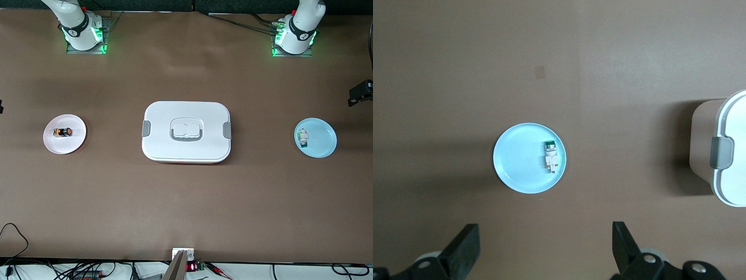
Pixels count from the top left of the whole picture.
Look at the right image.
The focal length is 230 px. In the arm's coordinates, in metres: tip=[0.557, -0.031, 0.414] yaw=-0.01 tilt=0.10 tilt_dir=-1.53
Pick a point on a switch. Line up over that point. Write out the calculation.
Switch: pixel (551, 156)
Going straight down, the gripper lands at: (556, 136)
Error right in the picture ≈ -0.014 m
Error up in the picture ≈ -0.047 m
Picture right, in the arm's axes = (cos(yaw), sin(yaw)) = (cos(-0.01), sin(-0.01)) = (1.000, -0.010)
Picture up, in the arm's axes = (-sin(yaw), cos(yaw)) = (0.010, 1.000)
Move = error right · picture right + error up · picture up = -0.014 · (1.000, -0.010) + (-0.047) · (0.010, 1.000) = (-0.014, -0.047) m
Goal = tip + move = (0.557, -0.031) + (-0.014, -0.047) = (0.543, -0.078) m
Distance to move = √((-0.014)² + (-0.047)²) = 0.049 m
Lined up to begin with (within 0.02 m)? 0.049 ≥ 0.02, so no
